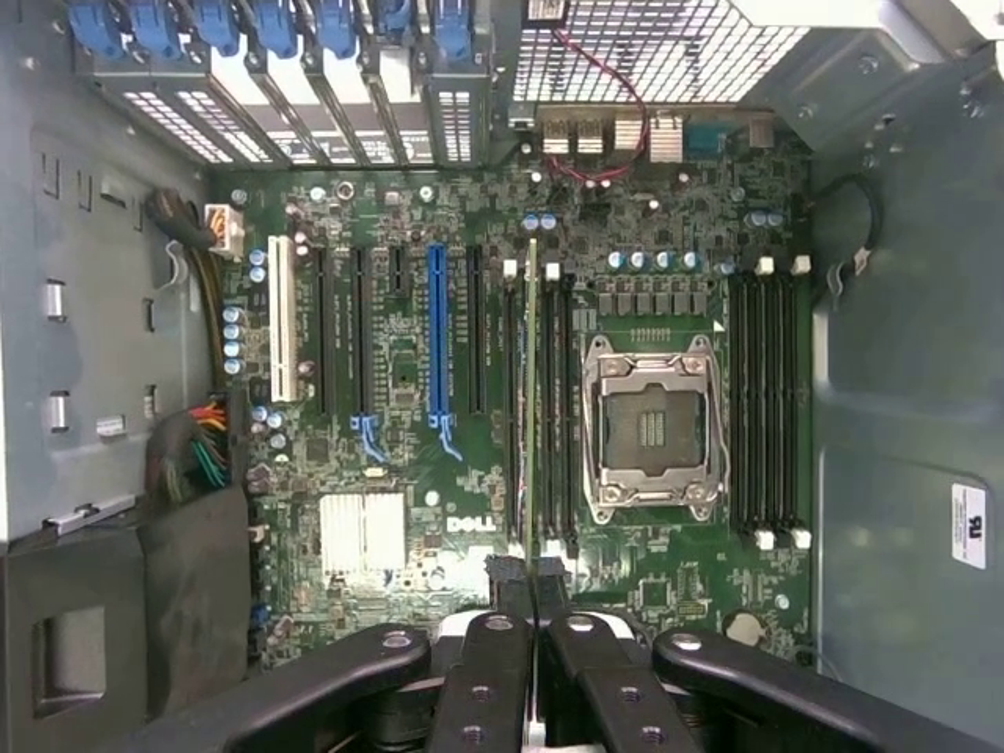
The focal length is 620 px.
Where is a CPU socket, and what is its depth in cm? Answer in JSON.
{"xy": [653, 438], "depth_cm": 33.8}
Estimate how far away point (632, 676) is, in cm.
8.9
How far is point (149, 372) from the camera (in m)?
0.272
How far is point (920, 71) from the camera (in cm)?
21.2
